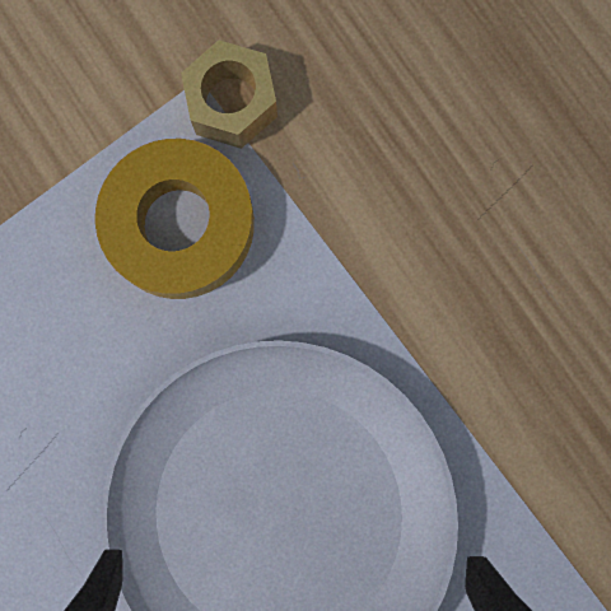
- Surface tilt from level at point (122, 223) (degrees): 0
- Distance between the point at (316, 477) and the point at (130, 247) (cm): 12.8
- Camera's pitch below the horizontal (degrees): 83
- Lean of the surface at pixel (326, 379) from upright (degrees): 61
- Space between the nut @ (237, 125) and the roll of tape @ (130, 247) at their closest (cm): 0.8
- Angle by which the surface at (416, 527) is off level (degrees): 27
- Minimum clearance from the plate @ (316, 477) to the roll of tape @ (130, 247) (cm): 2.8
